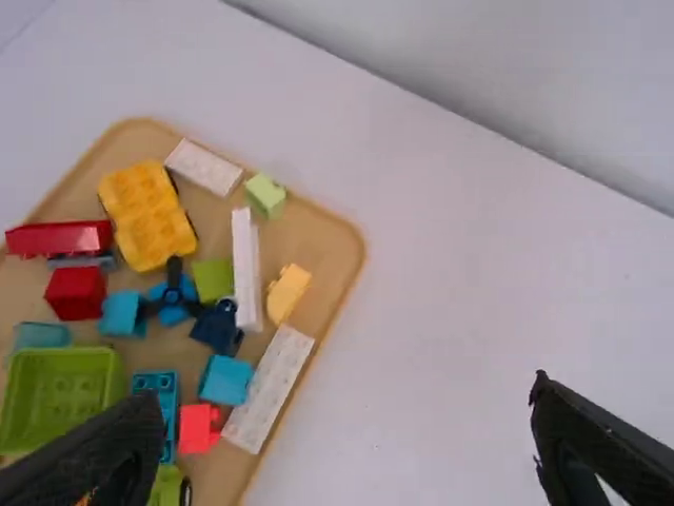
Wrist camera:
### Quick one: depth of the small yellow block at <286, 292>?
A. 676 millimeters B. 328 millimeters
B. 328 millimeters

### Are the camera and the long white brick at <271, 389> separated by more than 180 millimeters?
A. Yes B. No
A. Yes

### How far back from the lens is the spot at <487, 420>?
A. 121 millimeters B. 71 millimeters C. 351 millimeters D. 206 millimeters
C. 351 millimeters

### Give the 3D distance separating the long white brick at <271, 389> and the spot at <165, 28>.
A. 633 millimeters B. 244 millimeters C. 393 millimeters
C. 393 millimeters

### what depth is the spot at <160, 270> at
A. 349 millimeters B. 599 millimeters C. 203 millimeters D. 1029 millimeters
A. 349 millimeters

